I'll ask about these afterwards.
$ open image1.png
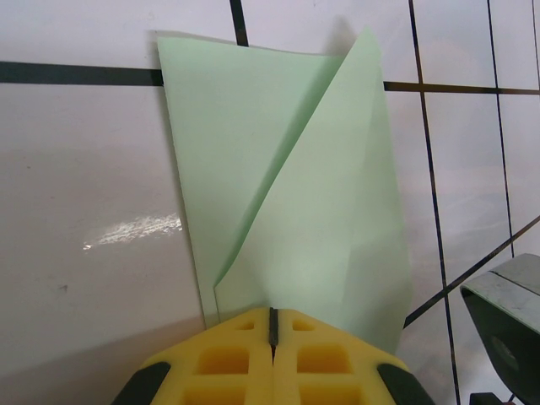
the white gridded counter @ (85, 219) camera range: 3 inches
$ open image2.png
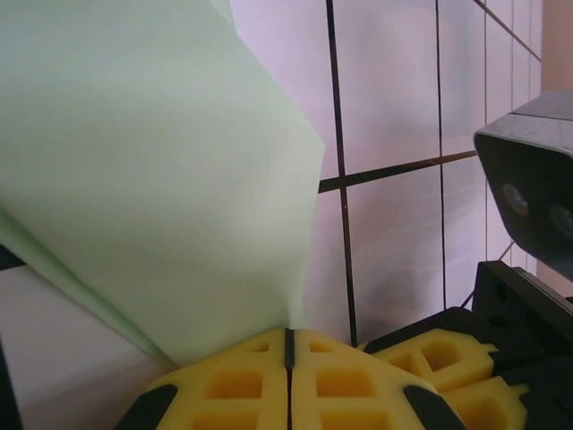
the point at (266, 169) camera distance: 4 inches
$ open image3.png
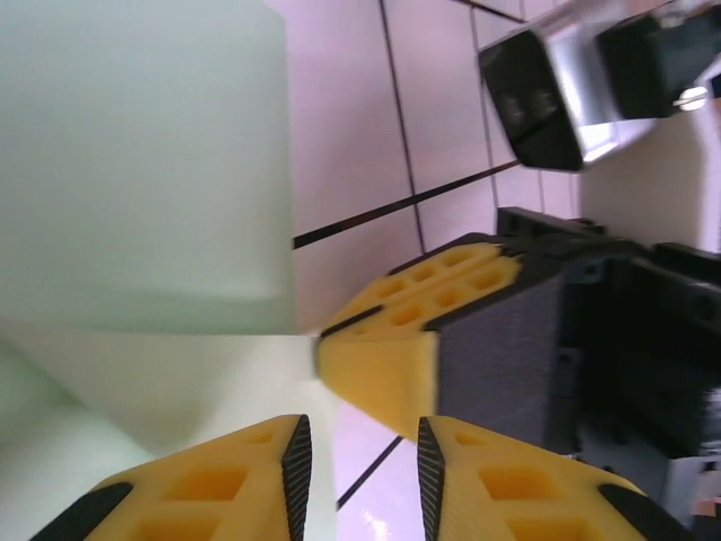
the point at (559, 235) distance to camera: 5 inches
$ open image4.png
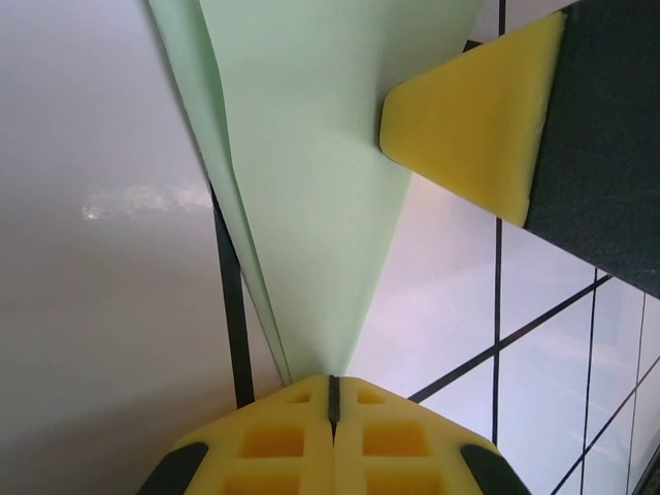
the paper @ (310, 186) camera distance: 3 inches
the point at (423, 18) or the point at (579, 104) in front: The point at (579, 104)
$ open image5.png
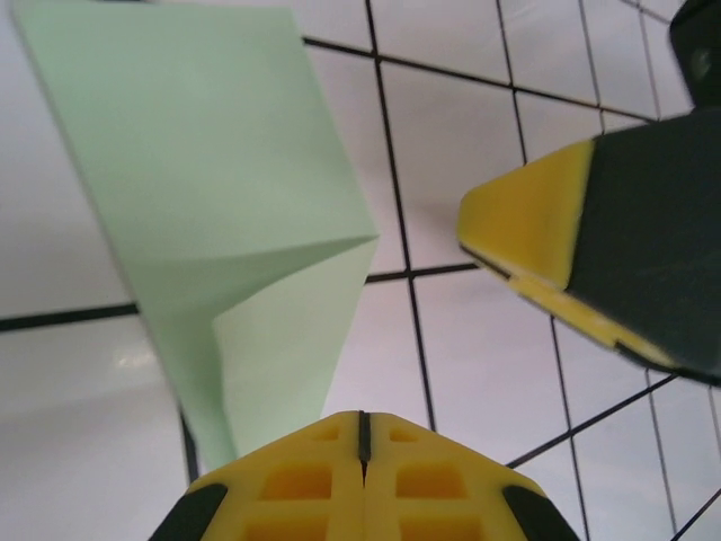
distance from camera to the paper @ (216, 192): 6 inches
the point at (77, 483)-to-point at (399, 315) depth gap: 3 inches
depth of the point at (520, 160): 10 inches
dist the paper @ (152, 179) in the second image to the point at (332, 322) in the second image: 3 inches
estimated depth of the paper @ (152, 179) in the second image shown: 3 inches
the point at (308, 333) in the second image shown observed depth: 3 inches
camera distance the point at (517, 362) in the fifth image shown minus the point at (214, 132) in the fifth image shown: 3 inches
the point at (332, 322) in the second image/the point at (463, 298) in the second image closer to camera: The point at (332, 322) in the second image
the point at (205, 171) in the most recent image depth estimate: 6 inches
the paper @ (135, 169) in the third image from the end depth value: 4 inches
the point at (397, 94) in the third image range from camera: 8 inches
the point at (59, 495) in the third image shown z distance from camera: 4 inches
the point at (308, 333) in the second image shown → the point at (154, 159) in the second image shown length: 2 inches
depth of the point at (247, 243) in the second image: 3 inches
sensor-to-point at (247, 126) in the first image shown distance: 4 inches
